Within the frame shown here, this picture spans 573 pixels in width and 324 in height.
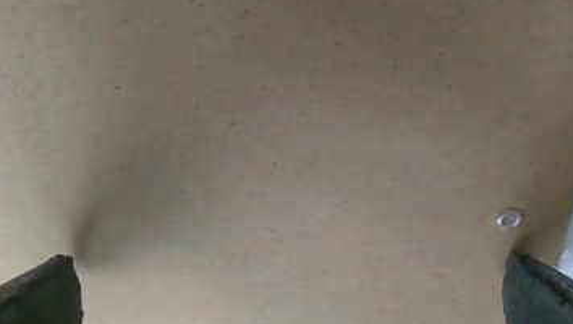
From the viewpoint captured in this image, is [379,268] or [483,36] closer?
[483,36]

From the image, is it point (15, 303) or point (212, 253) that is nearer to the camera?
point (15, 303)

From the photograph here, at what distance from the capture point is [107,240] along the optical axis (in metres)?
0.150

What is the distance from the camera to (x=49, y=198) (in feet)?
0.475

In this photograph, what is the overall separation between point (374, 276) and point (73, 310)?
0.202 ft

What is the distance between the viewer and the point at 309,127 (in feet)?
0.418

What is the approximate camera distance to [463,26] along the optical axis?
113mm

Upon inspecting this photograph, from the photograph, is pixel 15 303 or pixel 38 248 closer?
pixel 15 303

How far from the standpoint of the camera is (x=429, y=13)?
11.3cm

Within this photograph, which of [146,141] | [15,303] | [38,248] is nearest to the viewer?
[15,303]

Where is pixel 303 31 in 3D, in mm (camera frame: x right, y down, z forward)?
(3, -22, 117)

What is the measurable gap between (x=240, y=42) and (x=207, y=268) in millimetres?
54

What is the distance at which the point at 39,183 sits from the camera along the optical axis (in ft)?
0.469

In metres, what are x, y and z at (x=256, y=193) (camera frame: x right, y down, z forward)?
(-0.006, 0.006, 0.137)

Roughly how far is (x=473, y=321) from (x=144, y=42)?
0.092 meters

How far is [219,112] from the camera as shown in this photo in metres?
0.128

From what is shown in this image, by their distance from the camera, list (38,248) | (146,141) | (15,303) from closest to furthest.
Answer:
(15,303)
(146,141)
(38,248)

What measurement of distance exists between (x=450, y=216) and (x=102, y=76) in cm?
7.1

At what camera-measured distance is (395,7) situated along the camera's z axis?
11.3 centimetres

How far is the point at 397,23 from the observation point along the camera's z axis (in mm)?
114

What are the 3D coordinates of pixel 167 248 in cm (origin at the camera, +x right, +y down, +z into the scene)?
(-2.5, 1.8, 14.9)

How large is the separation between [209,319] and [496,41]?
89 mm

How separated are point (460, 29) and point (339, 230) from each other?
0.048 m
